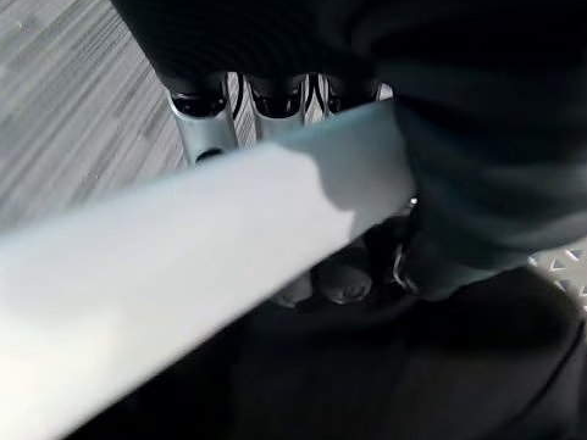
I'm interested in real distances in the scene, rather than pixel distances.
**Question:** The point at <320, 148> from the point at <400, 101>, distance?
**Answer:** About 0.7 inches.

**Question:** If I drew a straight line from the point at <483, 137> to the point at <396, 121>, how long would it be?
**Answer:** About 0.9 inches.

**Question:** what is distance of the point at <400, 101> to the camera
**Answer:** About 2.5 inches.

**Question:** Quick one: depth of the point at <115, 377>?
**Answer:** About 2.4 inches.

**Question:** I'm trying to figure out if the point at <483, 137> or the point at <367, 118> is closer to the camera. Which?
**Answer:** The point at <483, 137>.

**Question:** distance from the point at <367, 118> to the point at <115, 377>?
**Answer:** About 2.6 inches.

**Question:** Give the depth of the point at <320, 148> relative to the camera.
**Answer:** About 2.9 inches.

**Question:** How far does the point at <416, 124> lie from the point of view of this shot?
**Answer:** About 2.4 inches.

